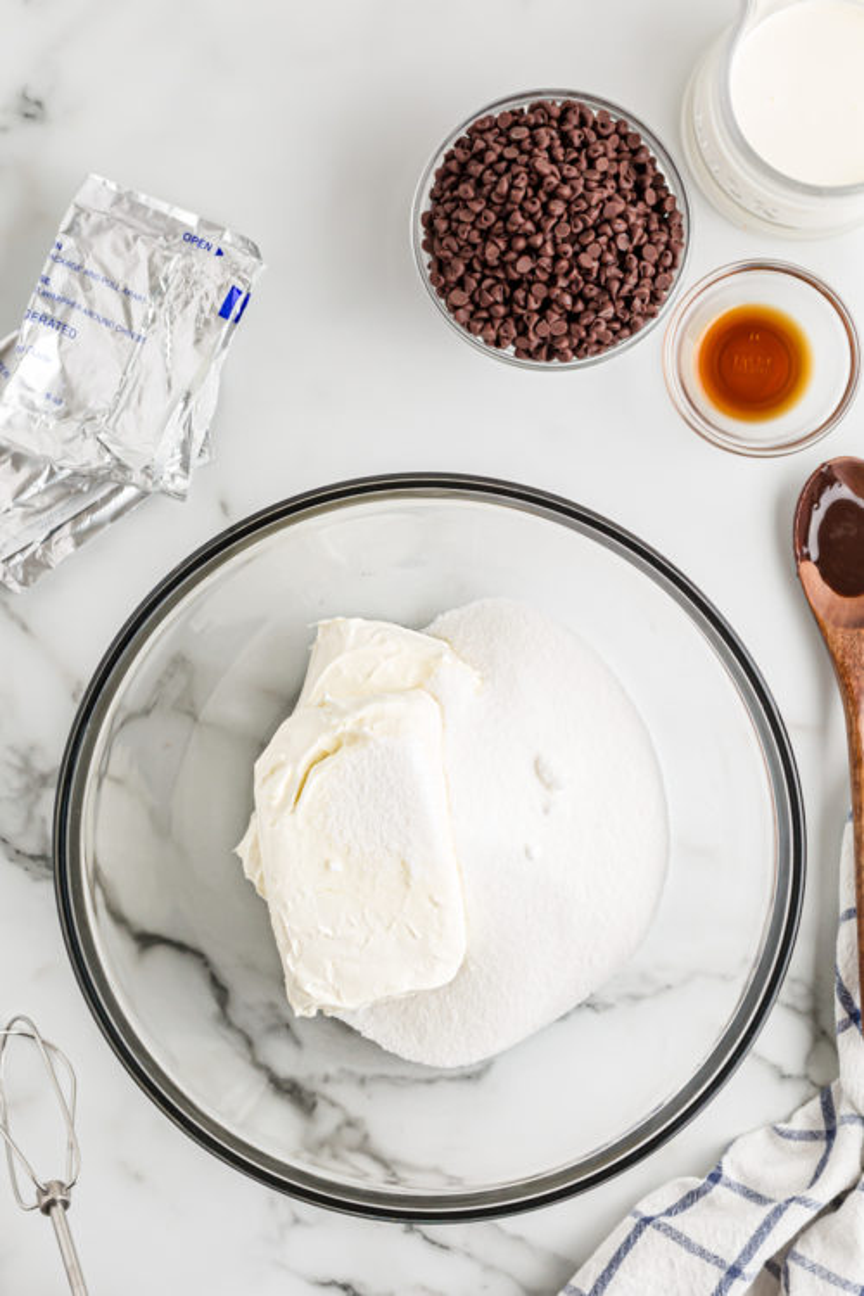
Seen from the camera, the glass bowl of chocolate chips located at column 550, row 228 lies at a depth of sixty-two centimetres.
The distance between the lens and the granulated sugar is sixty-one centimetres.
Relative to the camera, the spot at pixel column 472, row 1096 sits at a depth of sixty-four centimetres.
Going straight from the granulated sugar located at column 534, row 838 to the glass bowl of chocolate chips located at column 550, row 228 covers twenty-one centimetres.
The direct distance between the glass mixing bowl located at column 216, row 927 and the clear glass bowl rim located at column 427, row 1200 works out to twelve centimetres.
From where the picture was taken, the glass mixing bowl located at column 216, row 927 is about sixty-four centimetres away.
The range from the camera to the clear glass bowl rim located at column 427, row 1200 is sixty-three centimetres.
